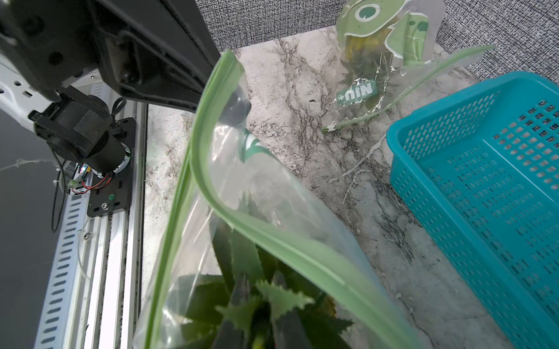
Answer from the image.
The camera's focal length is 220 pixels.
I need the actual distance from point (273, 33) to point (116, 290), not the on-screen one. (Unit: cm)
About 68.1 centimeters apart.

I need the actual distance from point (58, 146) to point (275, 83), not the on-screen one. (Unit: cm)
About 41.4 centimeters apart.

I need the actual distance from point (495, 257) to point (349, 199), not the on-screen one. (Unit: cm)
About 17.5 centimeters apart.

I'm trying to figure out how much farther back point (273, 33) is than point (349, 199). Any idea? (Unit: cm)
About 26.0 centimeters further away.

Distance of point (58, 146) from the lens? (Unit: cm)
28.5 centimeters.

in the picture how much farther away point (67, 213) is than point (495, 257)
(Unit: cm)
Estimated 12.4 centimeters.

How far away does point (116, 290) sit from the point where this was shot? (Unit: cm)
It's about 31.8 centimeters away.

